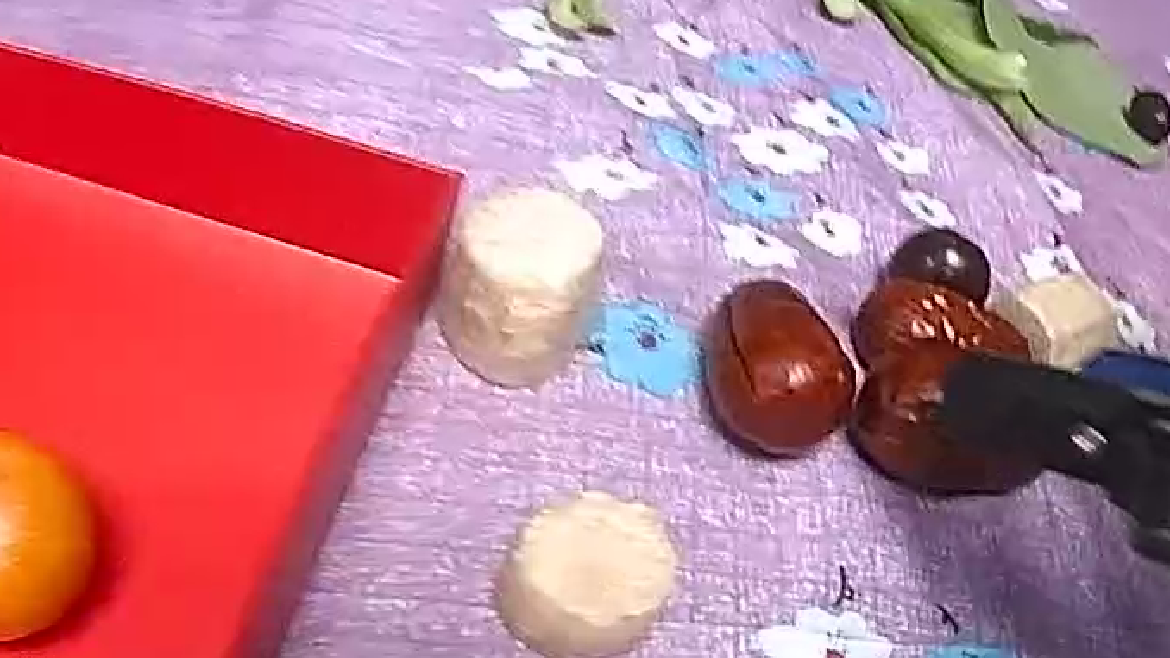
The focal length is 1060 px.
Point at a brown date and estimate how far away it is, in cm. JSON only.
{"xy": [772, 365], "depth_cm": 22.0}
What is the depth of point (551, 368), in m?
0.231
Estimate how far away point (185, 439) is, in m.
0.195
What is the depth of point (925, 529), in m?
0.234
